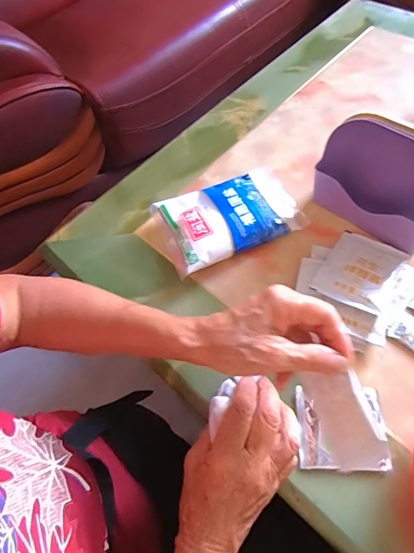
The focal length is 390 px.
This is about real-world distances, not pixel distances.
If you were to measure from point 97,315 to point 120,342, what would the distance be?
1.16 inches

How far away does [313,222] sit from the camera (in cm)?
47.6

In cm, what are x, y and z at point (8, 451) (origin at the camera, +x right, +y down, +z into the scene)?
(-13.8, 12.0, 30.1)

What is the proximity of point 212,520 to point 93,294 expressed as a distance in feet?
0.662

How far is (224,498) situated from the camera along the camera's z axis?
32.8 cm

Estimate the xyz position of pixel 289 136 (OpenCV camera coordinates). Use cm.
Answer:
(12.6, -21.3, 55.8)

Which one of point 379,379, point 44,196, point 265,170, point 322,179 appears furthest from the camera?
point 44,196

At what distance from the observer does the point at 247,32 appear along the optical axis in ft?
3.239

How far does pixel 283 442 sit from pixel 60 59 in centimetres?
112.0

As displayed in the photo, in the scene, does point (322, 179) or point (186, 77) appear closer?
point (322, 179)

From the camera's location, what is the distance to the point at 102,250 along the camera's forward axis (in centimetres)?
50.8

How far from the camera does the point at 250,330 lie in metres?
0.294

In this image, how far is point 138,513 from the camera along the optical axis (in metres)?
0.422

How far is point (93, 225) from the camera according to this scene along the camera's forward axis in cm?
52.5

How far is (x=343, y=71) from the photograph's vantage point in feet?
2.013

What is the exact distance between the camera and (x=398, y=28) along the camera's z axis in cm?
65.0

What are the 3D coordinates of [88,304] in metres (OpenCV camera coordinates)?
(-0.101, 0.022, 0.346)

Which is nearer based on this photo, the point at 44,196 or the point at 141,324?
the point at 141,324

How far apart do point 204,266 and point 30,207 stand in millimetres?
610

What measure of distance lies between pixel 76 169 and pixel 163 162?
436mm

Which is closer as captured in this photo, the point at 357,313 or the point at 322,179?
the point at 357,313

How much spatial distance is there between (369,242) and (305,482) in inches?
10.06

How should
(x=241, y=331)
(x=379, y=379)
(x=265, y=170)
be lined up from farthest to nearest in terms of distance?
(x=265, y=170) > (x=379, y=379) > (x=241, y=331)
